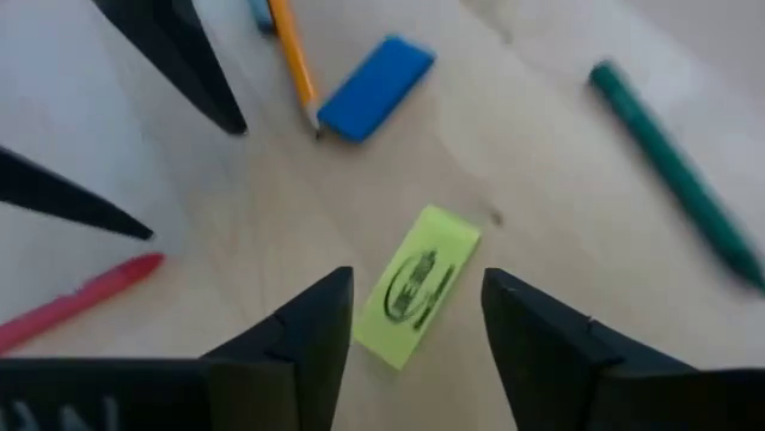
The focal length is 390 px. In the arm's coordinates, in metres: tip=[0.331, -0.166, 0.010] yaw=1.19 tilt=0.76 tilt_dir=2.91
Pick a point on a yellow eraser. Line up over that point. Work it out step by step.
Yellow eraser: at (417, 286)
Spot straight below the gripper: (424, 299)
Error right in the image ≈ -0.001 m
Error up in the image ≈ 0.004 m
Image right, in the arm's axes = (cos(yaw), sin(yaw)) = (cos(1.19), sin(1.19)) = (0.372, 0.928)
Image up, in the arm's axes = (-sin(yaw), cos(yaw)) = (-0.928, 0.372)
Move = error right · image right + error up · image up = -0.001 · (0.372, 0.928) + 0.004 · (-0.928, 0.372) = (-0.004, 0.001) m
Goal = tip + move = (0.331, -0.166) + (-0.004, 0.001) = (0.327, -0.165) m
Length of the move = √((-0.004)² + 0.001²) = 0.004 m
Lined up before moving (within 0.02 m)? 0.004 < 0.02, so yes
